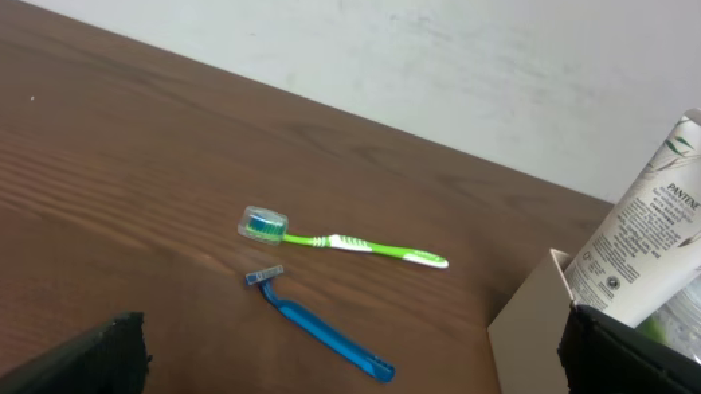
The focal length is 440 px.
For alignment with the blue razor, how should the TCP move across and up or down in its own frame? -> Approximately 1.4 centimeters right and 15.8 centimeters down.
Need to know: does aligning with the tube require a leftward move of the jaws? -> No.
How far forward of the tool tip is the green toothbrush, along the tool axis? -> Something like 22.0 centimeters.
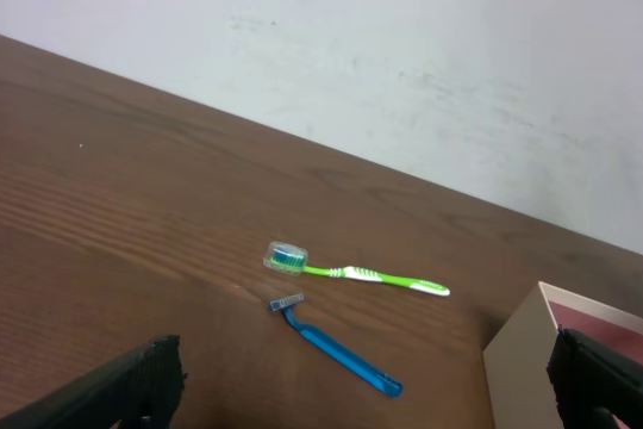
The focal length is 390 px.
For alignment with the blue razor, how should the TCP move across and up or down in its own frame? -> Approximately 1.4 centimeters right and 15.9 centimeters down.
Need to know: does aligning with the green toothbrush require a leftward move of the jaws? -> Yes.
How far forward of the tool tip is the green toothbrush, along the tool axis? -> Something like 22.0 centimeters.
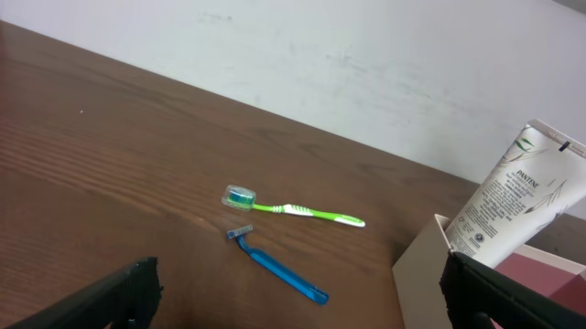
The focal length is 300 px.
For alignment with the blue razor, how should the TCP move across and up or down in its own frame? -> Approximately 1.2 centimeters right and 15.6 centimeters down.
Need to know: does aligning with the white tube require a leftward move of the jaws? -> No.
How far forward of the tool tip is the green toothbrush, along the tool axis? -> Something like 21.8 centimeters.
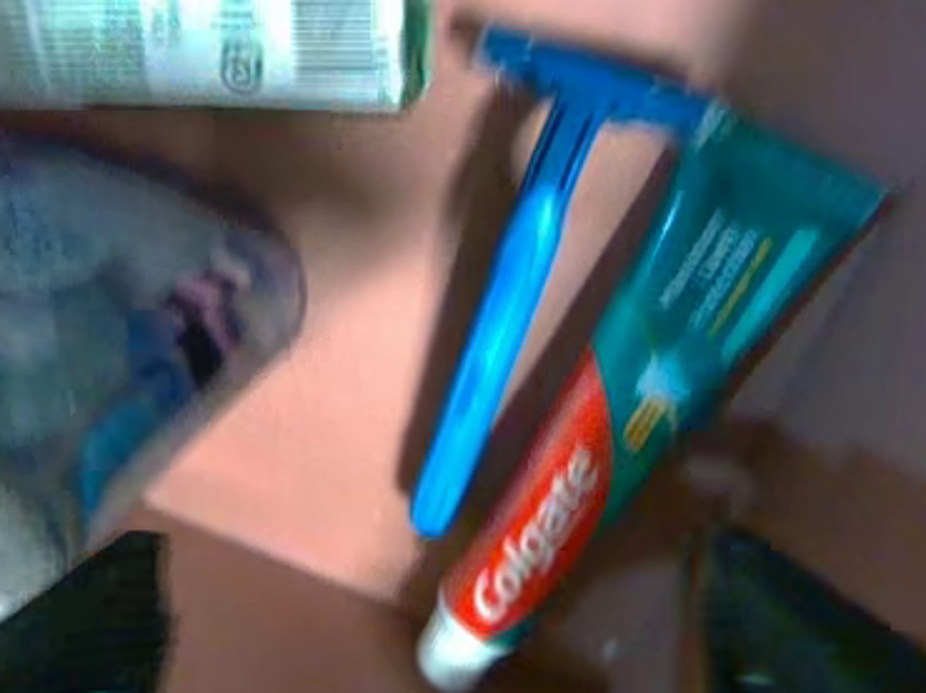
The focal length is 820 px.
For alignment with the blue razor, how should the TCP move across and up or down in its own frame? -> Approximately 3.3 centimeters right and 4.0 centimeters up.
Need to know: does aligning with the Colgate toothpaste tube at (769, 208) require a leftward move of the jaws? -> No.
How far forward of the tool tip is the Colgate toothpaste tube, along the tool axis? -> Something like 6.5 centimeters.
